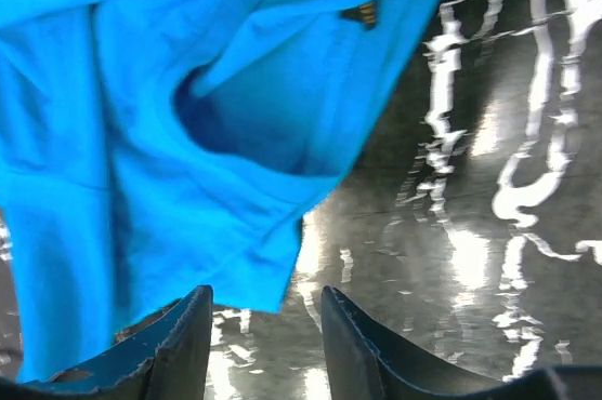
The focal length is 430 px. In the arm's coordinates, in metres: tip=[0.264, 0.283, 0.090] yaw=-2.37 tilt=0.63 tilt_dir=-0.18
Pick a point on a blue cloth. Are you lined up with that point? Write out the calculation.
Blue cloth: pixel (154, 127)
Where the gripper would land if it went straight down: (327, 229)
Gap right in the image: about -0.085 m
Gap up in the image: about 0.050 m
Image right, in the arm's axes = (cos(yaw), sin(yaw)) = (cos(-2.37), sin(-2.37)) = (-0.717, -0.697)
Image up, in the arm's axes = (-sin(yaw), cos(yaw)) = (0.697, -0.717)
Move = gap right * image right + gap up * image up = -0.085 * (-0.717, -0.697) + 0.050 * (0.697, -0.717) = (0.096, 0.023) m
New position = tip + move = (0.264, 0.283) + (0.096, 0.023) = (0.360, 0.306) m
Length of the move = sqrt(0.096^2 + 0.023^2) = 0.099 m
Lined up (within 0.02 m)? 0.099 >= 0.02, so no
